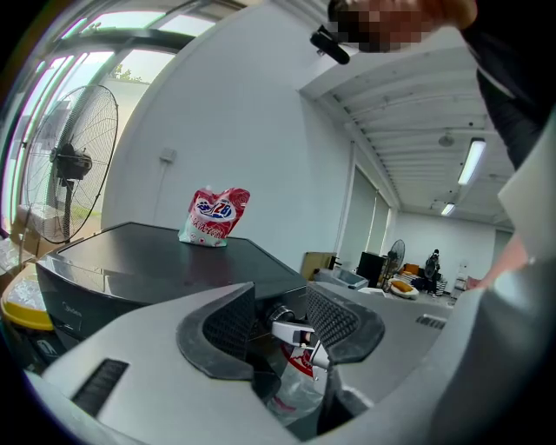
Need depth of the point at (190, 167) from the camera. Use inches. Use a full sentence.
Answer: From the lens, the point at (190, 167) is about 28.0 inches away.
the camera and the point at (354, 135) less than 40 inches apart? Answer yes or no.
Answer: No.
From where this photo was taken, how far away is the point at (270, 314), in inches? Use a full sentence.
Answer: The point at (270, 314) is at a depth of 8.8 inches.
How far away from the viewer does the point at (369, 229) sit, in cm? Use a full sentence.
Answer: The range from the camera to the point at (369, 229) is 301.0 centimetres.
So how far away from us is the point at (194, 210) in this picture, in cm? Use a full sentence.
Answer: Relative to the camera, the point at (194, 210) sits at a depth of 39.5 centimetres.
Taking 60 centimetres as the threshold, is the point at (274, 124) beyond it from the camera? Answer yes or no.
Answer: Yes.
